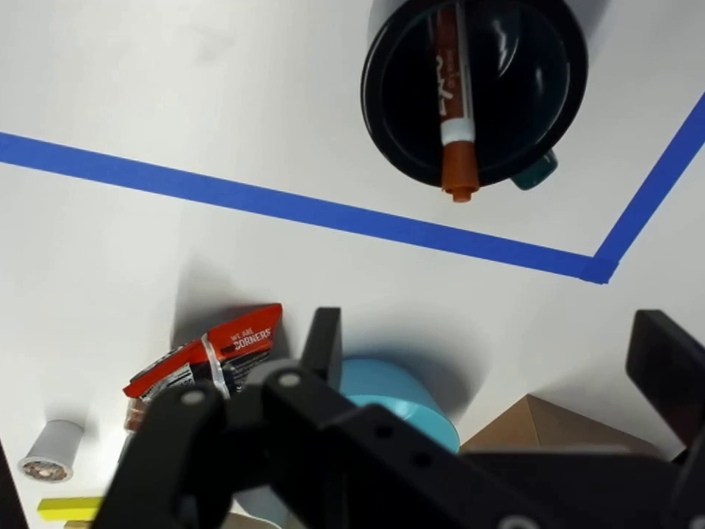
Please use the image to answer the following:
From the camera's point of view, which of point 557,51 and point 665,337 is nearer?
point 665,337

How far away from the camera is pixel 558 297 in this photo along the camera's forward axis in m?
0.469

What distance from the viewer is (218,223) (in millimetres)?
417

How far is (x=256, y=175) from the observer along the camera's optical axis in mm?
389

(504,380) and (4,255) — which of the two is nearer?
(4,255)

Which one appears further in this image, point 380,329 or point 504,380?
point 504,380

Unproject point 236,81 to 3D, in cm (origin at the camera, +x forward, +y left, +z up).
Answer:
(34.5, 7.2, 11.5)

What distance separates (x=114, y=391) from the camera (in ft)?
1.821

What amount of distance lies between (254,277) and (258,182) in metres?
0.093

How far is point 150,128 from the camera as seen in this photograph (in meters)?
0.367

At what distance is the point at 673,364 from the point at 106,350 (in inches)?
19.49

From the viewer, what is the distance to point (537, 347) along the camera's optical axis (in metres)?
0.514

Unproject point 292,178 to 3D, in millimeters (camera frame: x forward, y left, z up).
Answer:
(391, 43, 62)

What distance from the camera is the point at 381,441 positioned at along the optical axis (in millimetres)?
89

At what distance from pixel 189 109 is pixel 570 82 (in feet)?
0.772

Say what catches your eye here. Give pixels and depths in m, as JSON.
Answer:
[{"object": "marker", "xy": [452, 80], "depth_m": 0.268}]

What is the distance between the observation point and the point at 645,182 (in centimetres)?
38.6

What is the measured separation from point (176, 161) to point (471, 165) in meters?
0.217
